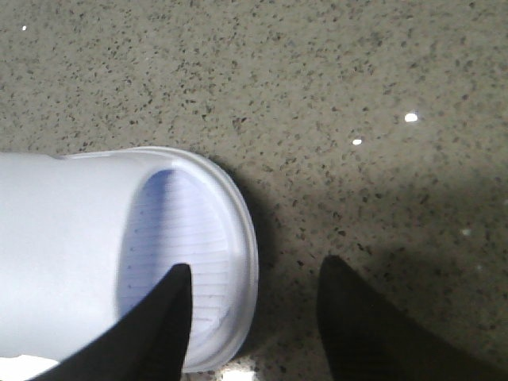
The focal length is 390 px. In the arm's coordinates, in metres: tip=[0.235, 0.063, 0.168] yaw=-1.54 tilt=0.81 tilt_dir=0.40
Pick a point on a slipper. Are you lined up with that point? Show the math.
Slipper: pixel (96, 225)
Where the gripper would land, going straight down: (301, 300)
Error right in the image ≈ -0.068 m
Error up in the image ≈ 0.029 m
Image right, in the arm's axes = (cos(yaw), sin(yaw)) = (cos(-1.54), sin(-1.54)) = (0.031, -1.000)
Image up, in the arm's axes = (-sin(yaw), cos(yaw)) = (1.000, 0.031)
Move = error right * image right + error up * image up = -0.068 * (0.031, -1.000) + 0.029 * (1.000, 0.031) = (0.027, 0.069) m
Target = tip + move = (0.235, 0.063) + (0.027, 0.069) = (0.262, 0.132) m
Distance to move = sqrt(0.027^2 + 0.069^2) = 0.074 m
Lined up (within 0.02 m)? 0.074 >= 0.02, so no
